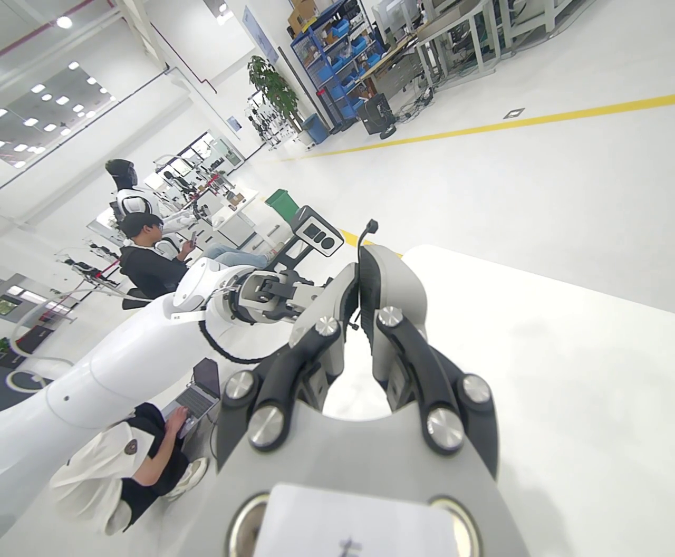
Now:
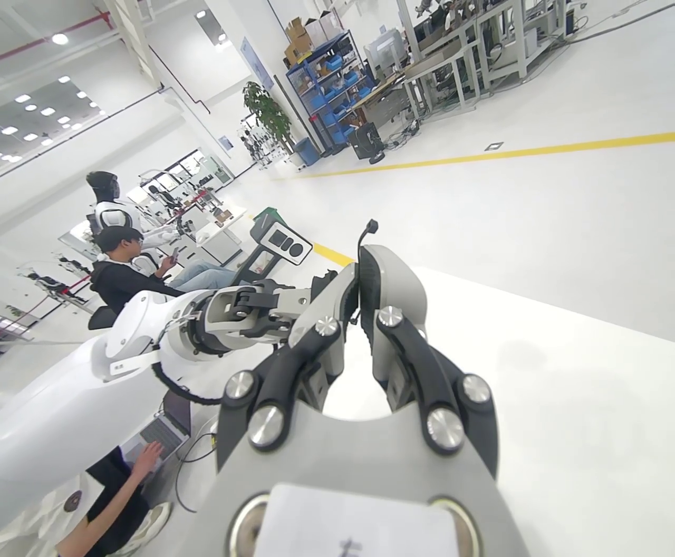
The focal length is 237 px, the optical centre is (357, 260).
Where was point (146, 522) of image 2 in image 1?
[188, 473]
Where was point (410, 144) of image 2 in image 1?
[423, 115]
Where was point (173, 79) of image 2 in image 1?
[177, 58]
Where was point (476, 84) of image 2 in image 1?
[497, 43]
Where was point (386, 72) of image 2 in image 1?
[397, 35]
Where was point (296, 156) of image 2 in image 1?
[304, 134]
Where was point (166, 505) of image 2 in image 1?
[203, 460]
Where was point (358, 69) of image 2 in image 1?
[366, 34]
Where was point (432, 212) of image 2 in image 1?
[444, 188]
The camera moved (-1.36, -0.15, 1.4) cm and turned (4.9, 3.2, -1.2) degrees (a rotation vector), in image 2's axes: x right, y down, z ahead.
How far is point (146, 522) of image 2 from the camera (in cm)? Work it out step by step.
In image 1: (188, 473)
Lens distortion: small
With the camera's turn undone = (188, 473) rotated by (-4.9, -3.2, 1.2) degrees = (145, 520)
Disparity in y = 520 − 522 = -2 px, too small to triangulate
Depth by eye ≈ 109.2 cm
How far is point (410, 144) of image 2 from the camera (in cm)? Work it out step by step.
In image 1: (423, 115)
Lens distortion: small
With the camera's turn undone = (423, 115) rotated by (-4.9, -3.2, 1.2) degrees = (409, 144)
Disparity in x = 409 − 410 = -1 px, too small to triangulate
Depth by eye ≈ 332.8 cm
